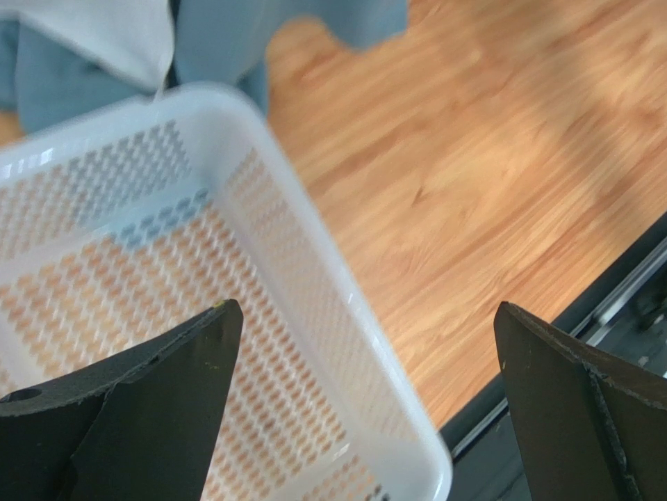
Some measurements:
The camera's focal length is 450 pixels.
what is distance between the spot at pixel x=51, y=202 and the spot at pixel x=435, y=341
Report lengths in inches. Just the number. 13.6
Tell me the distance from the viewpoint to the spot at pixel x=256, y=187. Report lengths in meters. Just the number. 0.339
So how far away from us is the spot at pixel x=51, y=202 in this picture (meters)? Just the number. 0.317
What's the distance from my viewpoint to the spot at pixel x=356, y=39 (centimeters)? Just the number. 29.9
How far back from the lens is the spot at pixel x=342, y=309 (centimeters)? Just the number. 32.6
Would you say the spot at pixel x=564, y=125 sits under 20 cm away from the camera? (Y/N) N
